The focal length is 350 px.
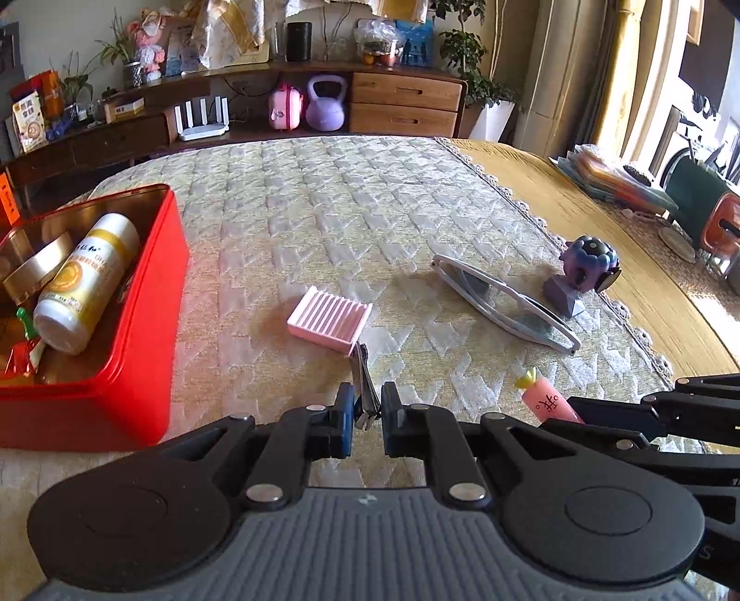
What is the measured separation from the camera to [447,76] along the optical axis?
1.31m

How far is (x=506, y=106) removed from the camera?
1.38 meters

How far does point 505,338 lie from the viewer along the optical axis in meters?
0.22

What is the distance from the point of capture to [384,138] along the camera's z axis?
1.547 ft

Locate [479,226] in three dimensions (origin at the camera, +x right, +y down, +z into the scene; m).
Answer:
(0.110, -0.079, 0.318)

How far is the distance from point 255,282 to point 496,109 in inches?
63.27

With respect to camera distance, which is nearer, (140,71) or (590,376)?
(590,376)

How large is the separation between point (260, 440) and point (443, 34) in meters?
1.89

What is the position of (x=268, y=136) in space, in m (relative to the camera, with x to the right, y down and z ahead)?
(-0.431, -0.751, 1.346)

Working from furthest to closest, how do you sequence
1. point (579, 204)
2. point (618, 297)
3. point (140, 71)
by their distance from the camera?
point (140, 71), point (579, 204), point (618, 297)

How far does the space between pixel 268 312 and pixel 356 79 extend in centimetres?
138.4

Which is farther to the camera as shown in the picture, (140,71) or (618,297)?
(140,71)

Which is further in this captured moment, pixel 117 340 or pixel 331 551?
pixel 117 340

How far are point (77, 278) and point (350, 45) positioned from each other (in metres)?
1.75

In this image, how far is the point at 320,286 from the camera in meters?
0.24

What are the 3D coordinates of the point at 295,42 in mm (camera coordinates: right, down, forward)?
(-328, -1234, 1239)

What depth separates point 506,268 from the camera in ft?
0.90

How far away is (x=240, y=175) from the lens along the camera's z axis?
1.170 feet

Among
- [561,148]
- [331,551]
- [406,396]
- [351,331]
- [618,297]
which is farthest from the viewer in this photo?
[561,148]

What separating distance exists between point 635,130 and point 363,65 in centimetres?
133.7

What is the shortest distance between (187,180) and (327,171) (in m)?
0.16

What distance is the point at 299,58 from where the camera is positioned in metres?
1.30

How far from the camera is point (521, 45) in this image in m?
1.24
